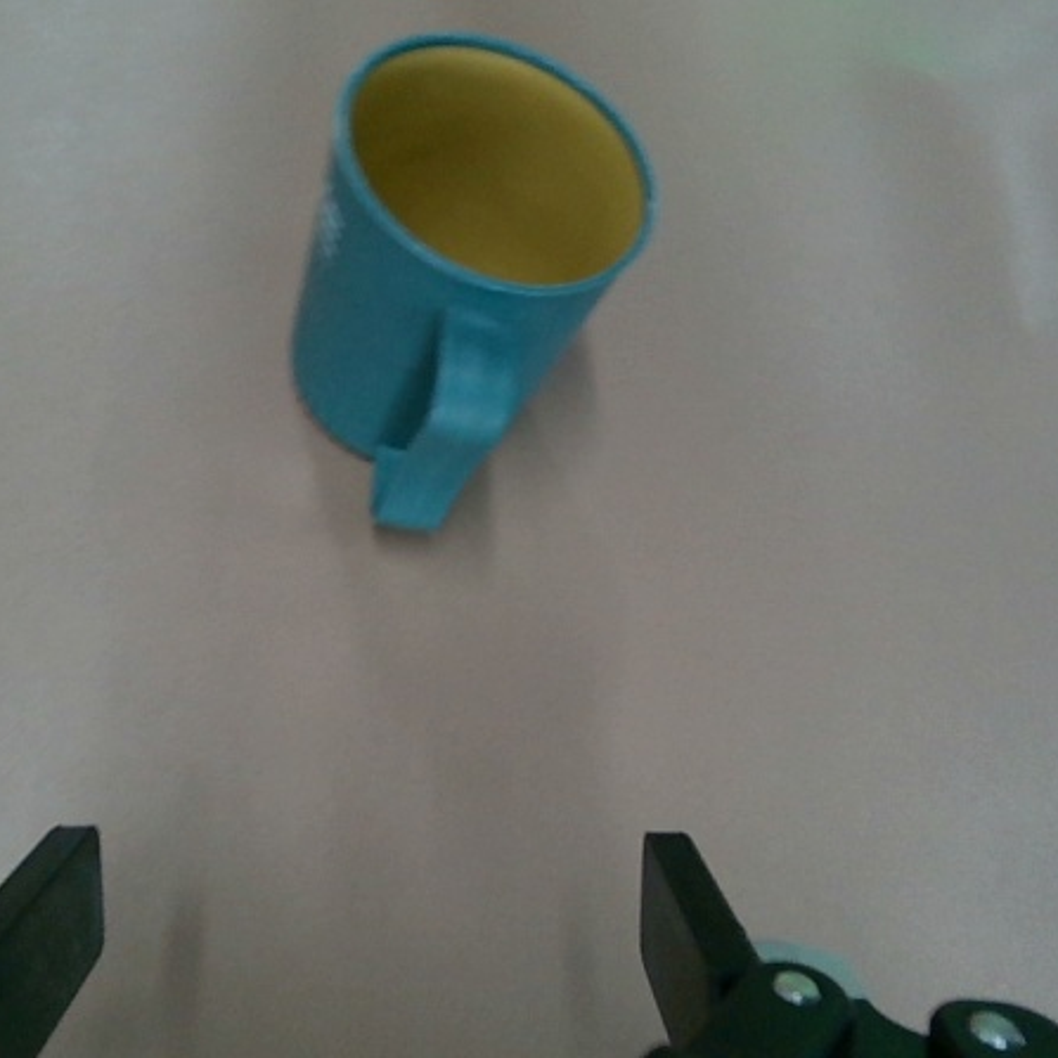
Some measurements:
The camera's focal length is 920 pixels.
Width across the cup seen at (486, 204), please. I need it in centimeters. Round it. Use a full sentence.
In reality, the cup seen at (486, 204) is 7 cm wide.
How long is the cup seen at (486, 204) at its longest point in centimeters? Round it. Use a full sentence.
The object referred to as the cup seen at (486, 204) is roughly 11 cm long.
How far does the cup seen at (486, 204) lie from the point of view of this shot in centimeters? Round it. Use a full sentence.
The cup seen at (486, 204) has a depth from the camera of 27 cm.
